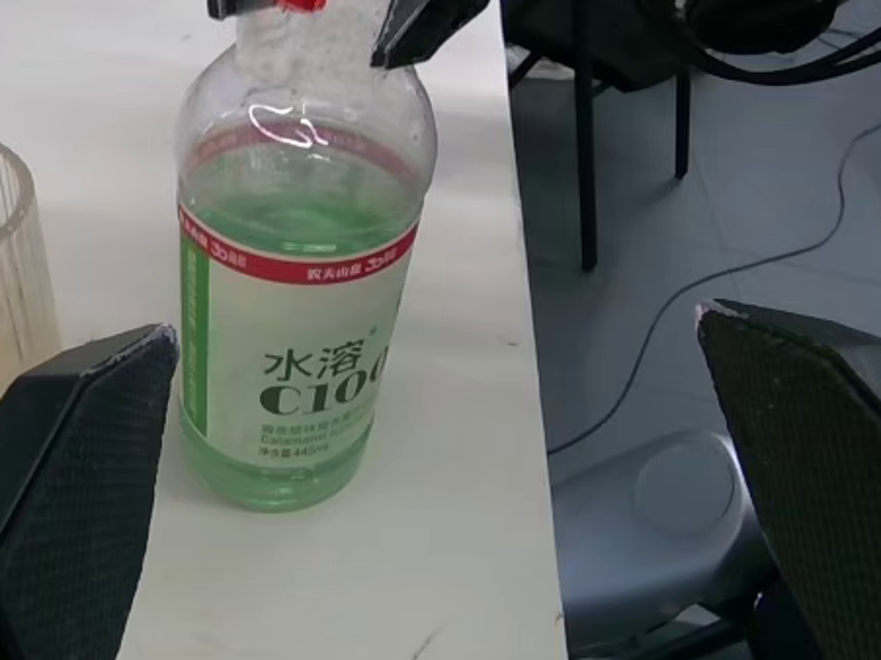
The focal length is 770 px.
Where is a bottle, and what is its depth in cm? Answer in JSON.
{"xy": [303, 145], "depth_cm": 16.8}
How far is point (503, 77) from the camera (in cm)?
48.4
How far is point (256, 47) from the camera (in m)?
0.16
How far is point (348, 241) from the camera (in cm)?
17.8
